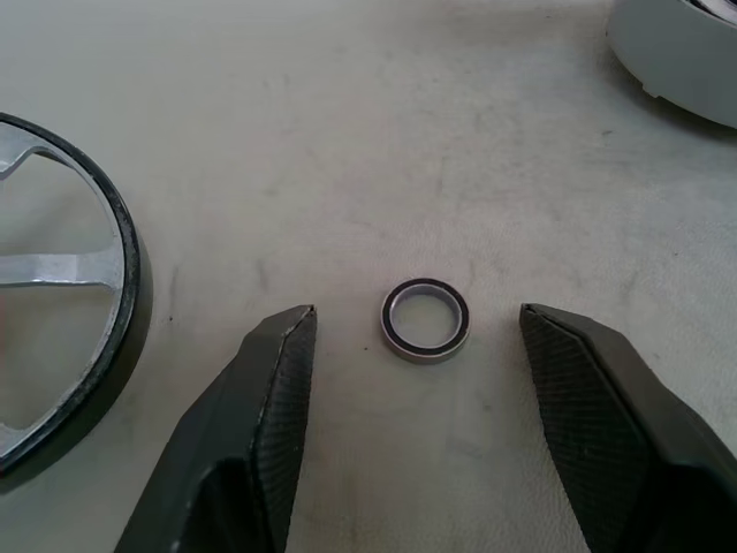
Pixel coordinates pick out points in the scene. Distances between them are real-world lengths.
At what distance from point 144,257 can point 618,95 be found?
0.15 meters

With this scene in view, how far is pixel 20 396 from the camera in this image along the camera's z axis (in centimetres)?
9.8

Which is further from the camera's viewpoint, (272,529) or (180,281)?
(180,281)

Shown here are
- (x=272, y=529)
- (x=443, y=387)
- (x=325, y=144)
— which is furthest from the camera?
(x=325, y=144)

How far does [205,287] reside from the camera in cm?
11.0

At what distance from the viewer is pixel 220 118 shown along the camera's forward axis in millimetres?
141

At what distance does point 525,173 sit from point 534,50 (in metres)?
0.06

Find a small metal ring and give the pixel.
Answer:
(426, 320)

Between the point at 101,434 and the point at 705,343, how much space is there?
5.15 inches

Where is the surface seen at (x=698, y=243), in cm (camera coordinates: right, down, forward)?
(8.4, -0.9, 11.4)

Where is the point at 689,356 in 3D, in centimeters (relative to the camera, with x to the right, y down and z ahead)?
(7.0, 1.7, 9.7)

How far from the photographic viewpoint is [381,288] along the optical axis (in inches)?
4.29

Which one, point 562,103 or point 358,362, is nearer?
point 358,362

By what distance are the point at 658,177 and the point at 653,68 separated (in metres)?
0.04

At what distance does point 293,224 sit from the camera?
0.393ft

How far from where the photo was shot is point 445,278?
11.0cm

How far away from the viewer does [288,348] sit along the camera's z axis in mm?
90

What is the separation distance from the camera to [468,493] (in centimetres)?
8.5
